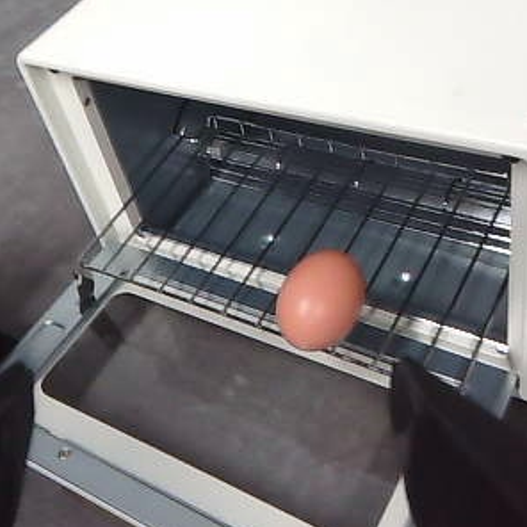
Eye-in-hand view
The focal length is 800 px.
Hey, how wide's the egg?

That'd be about 44 mm.

